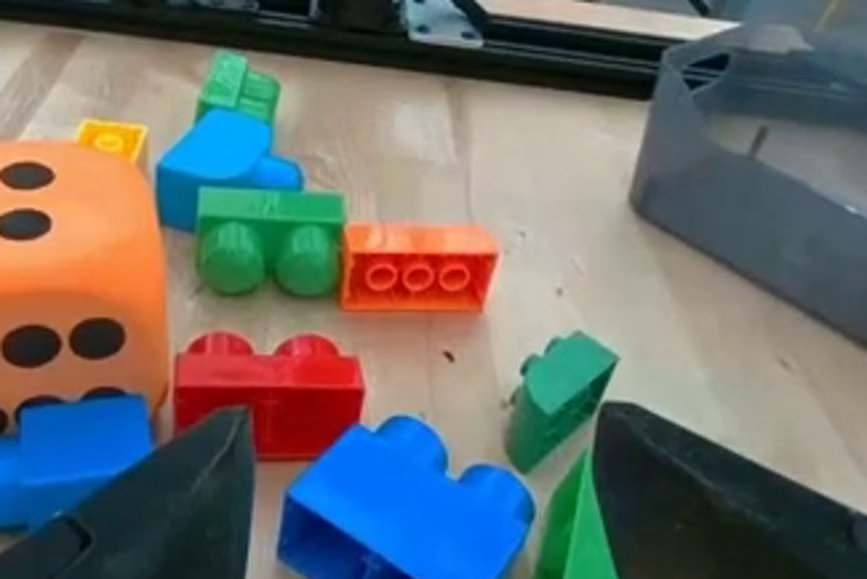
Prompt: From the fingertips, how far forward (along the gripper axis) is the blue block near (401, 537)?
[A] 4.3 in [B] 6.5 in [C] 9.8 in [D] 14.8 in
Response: [A]

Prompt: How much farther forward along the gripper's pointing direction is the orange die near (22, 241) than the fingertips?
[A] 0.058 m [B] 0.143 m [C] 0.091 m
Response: [B]

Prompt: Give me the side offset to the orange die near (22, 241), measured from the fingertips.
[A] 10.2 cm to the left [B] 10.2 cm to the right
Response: [A]

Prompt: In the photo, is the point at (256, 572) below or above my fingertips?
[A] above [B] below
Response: [B]

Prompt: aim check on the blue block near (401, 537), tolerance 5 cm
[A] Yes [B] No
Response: [B]

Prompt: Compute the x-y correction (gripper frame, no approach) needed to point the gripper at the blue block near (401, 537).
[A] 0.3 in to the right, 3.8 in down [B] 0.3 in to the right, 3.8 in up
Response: [A]

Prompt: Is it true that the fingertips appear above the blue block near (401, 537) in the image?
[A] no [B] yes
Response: [B]

